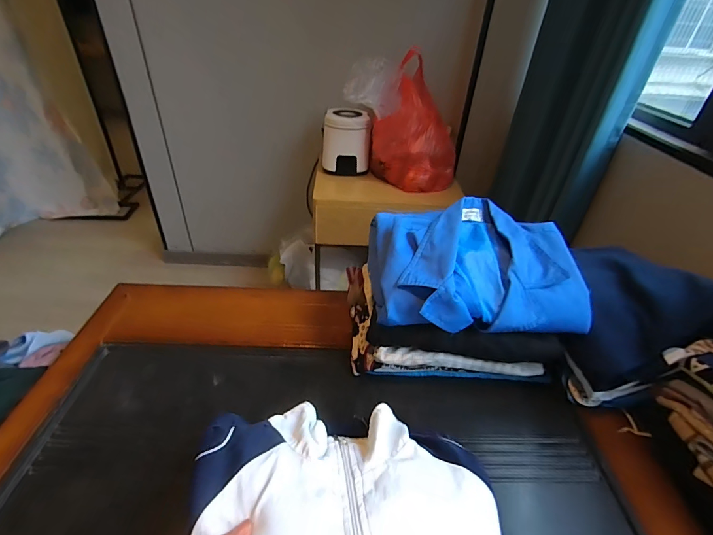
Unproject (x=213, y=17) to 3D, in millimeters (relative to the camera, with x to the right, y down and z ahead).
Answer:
(-617, -1080, 1573)

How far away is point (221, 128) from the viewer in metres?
1.79

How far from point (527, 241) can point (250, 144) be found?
5.315 ft

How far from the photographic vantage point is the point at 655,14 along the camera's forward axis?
2.619ft

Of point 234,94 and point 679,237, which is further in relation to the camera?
point 234,94

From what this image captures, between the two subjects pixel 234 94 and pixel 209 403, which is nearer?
pixel 209 403

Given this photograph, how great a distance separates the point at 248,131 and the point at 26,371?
1.51 meters

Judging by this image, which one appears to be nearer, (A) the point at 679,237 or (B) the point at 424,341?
(B) the point at 424,341

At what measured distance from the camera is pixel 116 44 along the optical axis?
4.830 feet

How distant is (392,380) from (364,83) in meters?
1.03

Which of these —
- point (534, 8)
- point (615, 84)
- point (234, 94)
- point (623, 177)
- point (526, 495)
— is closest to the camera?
point (526, 495)

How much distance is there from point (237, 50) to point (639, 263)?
175.2cm

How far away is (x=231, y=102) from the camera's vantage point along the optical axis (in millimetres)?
1747

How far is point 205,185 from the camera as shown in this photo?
191.4 centimetres

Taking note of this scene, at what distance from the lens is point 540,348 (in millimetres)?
567

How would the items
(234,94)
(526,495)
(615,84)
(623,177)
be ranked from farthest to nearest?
(234,94)
(623,177)
(615,84)
(526,495)

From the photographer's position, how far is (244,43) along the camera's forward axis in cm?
165.2

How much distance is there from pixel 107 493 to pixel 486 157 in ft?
5.09

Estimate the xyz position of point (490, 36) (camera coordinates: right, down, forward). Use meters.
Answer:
(0.479, -0.823, 1.298)

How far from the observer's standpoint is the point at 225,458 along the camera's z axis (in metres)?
0.36

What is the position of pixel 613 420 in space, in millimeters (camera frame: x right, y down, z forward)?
(408, 242, 578)

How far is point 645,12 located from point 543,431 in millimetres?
915

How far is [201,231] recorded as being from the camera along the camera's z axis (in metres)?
2.03
